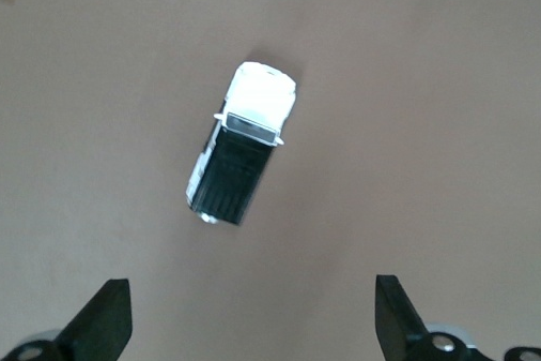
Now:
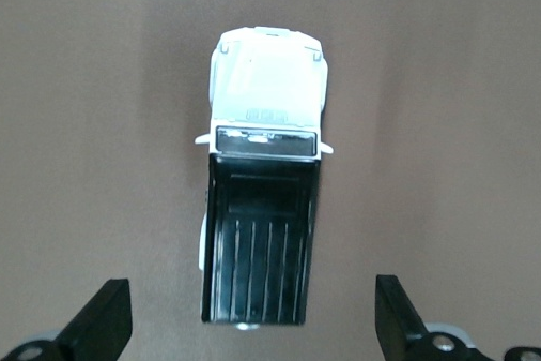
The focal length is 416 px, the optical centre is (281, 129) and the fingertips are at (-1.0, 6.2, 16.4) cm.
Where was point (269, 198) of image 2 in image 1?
[243, 157]
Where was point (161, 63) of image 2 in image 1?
[204, 64]
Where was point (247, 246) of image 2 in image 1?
[224, 176]
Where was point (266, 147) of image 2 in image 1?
[250, 131]
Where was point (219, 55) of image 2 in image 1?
[240, 73]
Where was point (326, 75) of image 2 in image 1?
[293, 102]
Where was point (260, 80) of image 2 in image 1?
[258, 96]
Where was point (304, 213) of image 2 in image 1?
[261, 169]
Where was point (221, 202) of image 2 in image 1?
[218, 151]
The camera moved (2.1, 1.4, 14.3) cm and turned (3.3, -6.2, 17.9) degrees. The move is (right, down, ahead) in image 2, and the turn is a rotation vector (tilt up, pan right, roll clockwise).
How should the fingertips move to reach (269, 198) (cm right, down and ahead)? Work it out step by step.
Same point in image 1: (243, 157)
Lens distortion: small
With the camera's turn undone = (243, 157) rotated by (-3.3, 6.2, -17.9) degrees = (302, 184)
Shift in x = 302 - 269 = 33 px
Pixels from centre = 302 - 281 = 21 px
Depth = (focal length * move right - pixels from centre * move ahead) / shift = (416 * 2.1 - 21 * 14.3) / 33 = (873.6 - 300.3) / 33 = 573.3 / 33 = 17.4 cm
Right of the camera = (x - centre x) * depth / focal length = (269 - 281) * 17.4 / 416 = -0.5 cm
Down from the camera = (y - centre y) * depth / focal length = (198 - 129) * 17.4 / 416 = 2.9 cm
From the fingertips = (right, down, depth) - fingertips = (-0.5, 2.9, 17.4) - (-1.0, 6.2, 16.4) = (0.5, -3.3, 1.0) cm
Would closing now pinch that exact spot? no
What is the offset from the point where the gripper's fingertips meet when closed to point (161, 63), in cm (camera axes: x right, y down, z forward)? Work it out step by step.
Same point in image 1: (204, 64)
Lens distortion: small
With the camera's turn undone = (204, 64) rotated by (-3.3, 6.2, -17.9) degrees = (237, 108)
Shift in x = 237 - 161 = 76 px
Pixels from centre = 237 - 281 = -44 px
Depth = (focal length * move right - pixels from centre * move ahead) / shift = (416 * 2.1 - (-44) * 14.3) / 76 = (873.6 - (-629.2)) / 76 = 1502.8 / 76 = 19.8 cm
Right of the camera = (x - centre x) * depth / focal length = (161 - 281) * 19.8 / 416 = -5.7 cm
Down from the camera = (y - centre y) * depth / focal length = (63 - 129) * 19.8 / 416 = -3.1 cm
From the fingertips = (right, down, depth) - fingertips = (-5.7, -3.1, 19.8) - (-1.0, 6.2, 16.4) = (-4.7, -9.3, 3.4) cm
Would closing now pinch that exact spot? no
